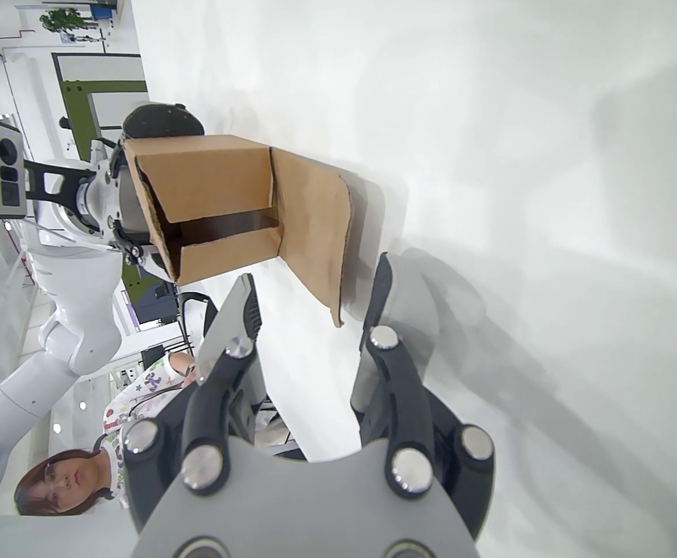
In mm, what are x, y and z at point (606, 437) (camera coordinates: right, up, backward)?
(74, -44, -73)

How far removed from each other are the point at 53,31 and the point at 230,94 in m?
6.70

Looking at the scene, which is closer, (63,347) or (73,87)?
(63,347)

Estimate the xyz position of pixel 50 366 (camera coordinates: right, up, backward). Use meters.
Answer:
(-0.502, -0.154, -0.419)

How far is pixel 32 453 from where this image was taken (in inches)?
127.23

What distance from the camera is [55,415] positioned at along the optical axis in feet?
12.19

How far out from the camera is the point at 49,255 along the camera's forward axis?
305 mm

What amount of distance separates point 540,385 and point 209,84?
311 millimetres

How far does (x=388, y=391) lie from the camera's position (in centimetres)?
7.3

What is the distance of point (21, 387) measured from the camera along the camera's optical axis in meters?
0.39

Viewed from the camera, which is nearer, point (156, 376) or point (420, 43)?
point (420, 43)

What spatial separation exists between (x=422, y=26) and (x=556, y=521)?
0.17 meters

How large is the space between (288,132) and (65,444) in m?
5.79

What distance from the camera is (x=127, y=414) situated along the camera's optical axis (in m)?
0.81

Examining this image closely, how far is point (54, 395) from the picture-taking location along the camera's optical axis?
42.2 cm

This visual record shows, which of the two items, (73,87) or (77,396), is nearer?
(73,87)

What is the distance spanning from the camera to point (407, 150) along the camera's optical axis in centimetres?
9.8
